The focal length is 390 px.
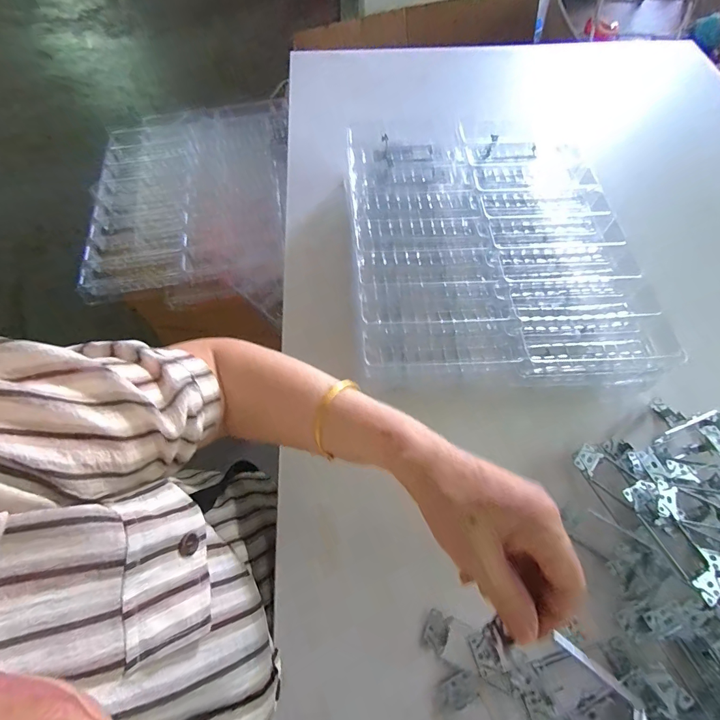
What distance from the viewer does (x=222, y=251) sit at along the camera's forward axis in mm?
683

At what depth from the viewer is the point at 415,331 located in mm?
441

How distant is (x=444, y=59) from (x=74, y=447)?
0.983m

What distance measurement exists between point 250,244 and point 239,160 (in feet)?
0.856

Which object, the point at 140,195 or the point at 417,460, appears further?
the point at 140,195

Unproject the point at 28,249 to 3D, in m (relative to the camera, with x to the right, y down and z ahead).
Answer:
(-1.629, -0.543, 1.906)

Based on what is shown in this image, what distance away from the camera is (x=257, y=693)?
24.7 centimetres

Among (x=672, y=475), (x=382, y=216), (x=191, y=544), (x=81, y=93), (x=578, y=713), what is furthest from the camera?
(x=81, y=93)

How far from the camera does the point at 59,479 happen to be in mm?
197

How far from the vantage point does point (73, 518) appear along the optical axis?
0.188 metres

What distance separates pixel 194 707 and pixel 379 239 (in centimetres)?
47.7

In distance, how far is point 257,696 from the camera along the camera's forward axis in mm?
247

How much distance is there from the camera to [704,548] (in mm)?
371

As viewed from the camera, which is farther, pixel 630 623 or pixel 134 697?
pixel 630 623

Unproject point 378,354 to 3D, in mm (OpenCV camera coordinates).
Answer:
(20, -6, 419)

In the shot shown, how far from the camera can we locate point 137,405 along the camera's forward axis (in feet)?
0.812

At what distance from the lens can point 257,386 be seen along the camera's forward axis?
0.345 m

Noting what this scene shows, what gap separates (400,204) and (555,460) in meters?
0.381

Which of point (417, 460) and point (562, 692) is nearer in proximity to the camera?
point (417, 460)

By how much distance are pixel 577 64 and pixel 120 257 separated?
100.9cm

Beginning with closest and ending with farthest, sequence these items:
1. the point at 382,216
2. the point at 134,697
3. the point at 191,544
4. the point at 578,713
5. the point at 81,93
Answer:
1. the point at 134,697
2. the point at 191,544
3. the point at 578,713
4. the point at 382,216
5. the point at 81,93

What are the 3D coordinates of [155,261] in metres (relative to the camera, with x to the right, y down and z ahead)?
(-0.360, -0.173, 0.684)

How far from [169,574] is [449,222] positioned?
48.1 centimetres
